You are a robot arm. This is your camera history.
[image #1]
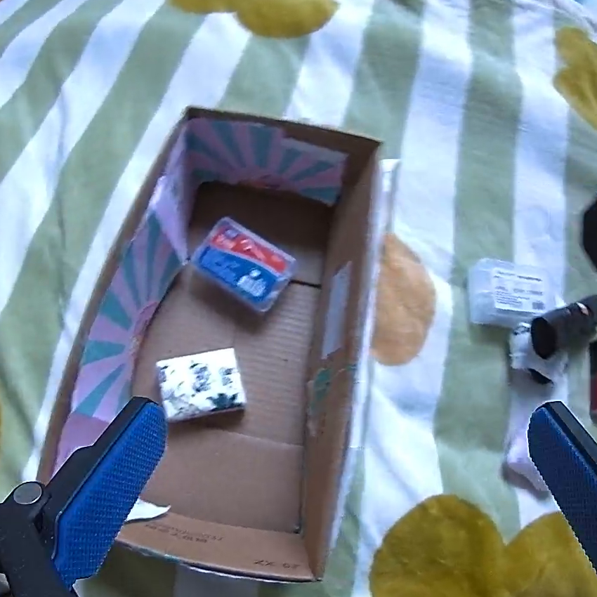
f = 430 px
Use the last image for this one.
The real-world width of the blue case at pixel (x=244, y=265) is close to 5.8 cm.
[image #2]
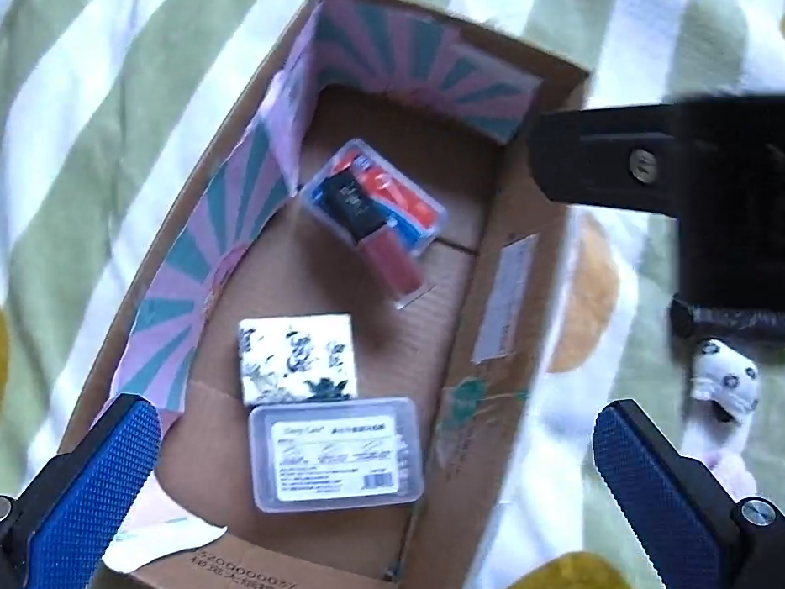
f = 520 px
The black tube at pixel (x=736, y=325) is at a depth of 32.5 cm.
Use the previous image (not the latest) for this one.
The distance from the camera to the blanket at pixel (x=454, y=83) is 52.0 cm.
